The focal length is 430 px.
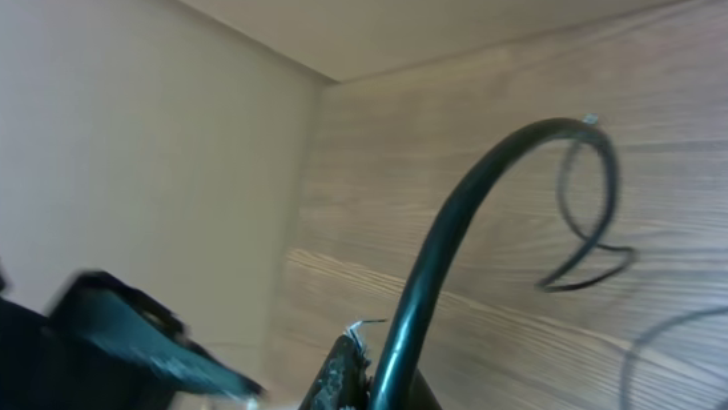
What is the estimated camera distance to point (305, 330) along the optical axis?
2.849 feet

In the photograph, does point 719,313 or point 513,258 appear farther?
point 513,258

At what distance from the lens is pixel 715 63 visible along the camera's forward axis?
422 mm

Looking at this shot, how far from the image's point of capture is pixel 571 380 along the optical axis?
46.5cm

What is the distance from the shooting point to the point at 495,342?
0.545m

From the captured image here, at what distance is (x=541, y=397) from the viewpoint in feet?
1.598

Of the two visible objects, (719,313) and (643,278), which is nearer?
(719,313)

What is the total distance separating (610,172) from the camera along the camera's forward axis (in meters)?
0.479

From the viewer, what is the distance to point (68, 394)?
0.176 m

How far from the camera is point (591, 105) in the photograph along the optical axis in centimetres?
51.2

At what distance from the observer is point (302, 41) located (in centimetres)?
80.2

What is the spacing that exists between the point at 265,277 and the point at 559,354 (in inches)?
25.96

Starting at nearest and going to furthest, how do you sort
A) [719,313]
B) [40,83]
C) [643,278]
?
[719,313] < [643,278] < [40,83]

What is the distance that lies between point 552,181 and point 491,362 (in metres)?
0.242

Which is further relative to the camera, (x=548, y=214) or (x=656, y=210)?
(x=548, y=214)

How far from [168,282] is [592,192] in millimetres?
752

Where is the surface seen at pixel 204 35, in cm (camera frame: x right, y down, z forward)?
(-31.2, -33.3, 85.3)

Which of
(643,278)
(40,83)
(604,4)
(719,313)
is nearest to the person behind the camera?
(719,313)

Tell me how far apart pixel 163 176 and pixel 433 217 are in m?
0.515

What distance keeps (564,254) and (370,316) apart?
34.9 centimetres

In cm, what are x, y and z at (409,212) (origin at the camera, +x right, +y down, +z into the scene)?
(7.6, 1.2, 71.5)

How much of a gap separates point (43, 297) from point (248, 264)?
354 millimetres

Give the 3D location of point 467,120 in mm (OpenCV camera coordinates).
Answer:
(161, -130, 659)
